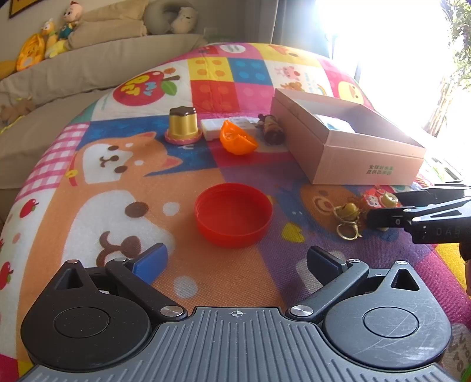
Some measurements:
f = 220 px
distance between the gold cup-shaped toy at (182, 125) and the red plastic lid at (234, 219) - 164 mm
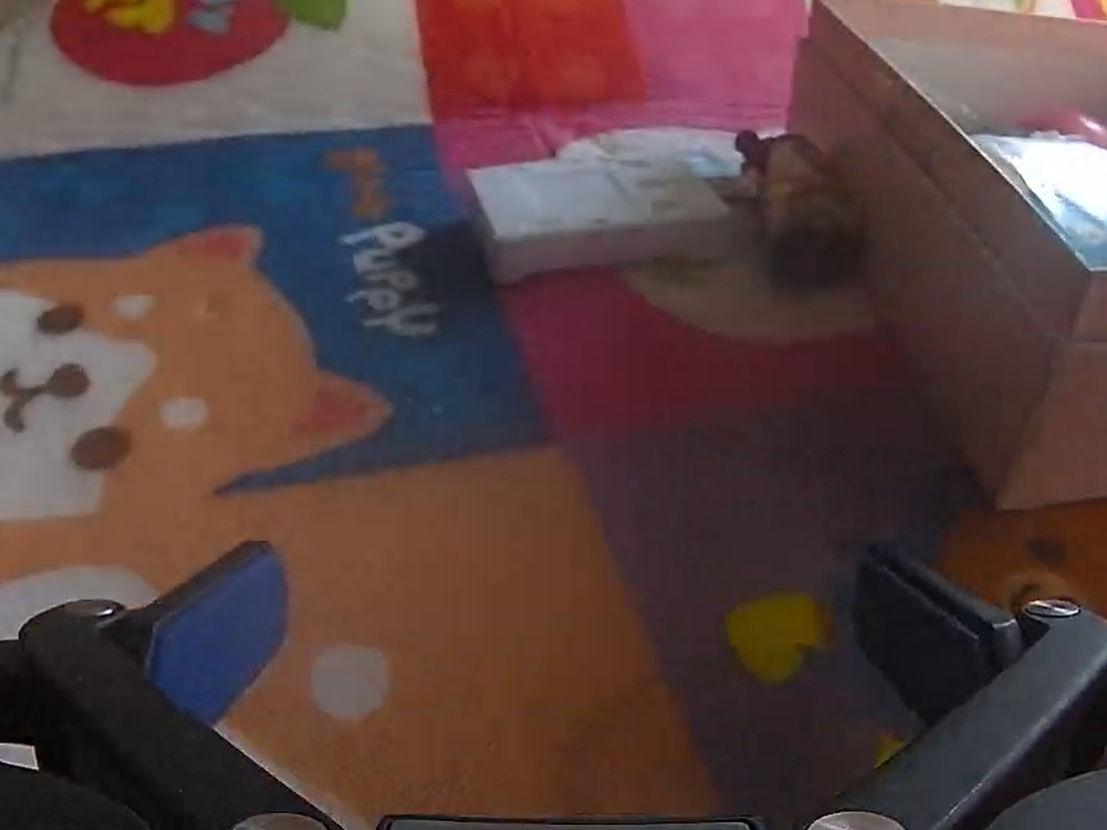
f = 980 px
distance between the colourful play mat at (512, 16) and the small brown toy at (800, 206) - 185 mm
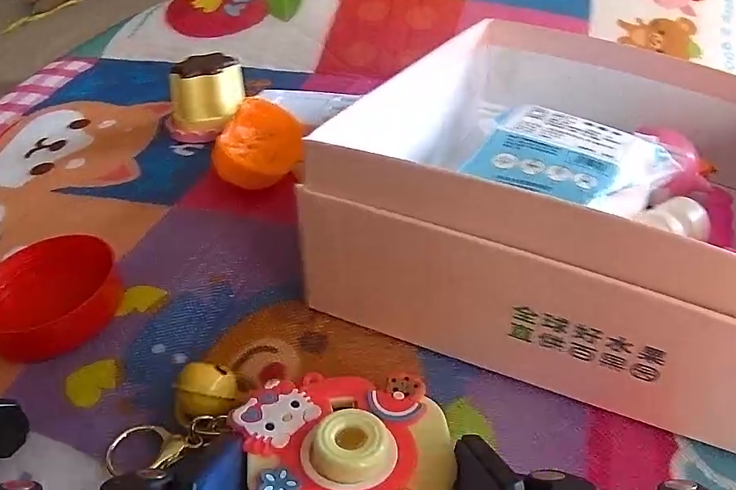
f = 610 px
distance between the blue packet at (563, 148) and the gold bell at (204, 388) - 158 mm
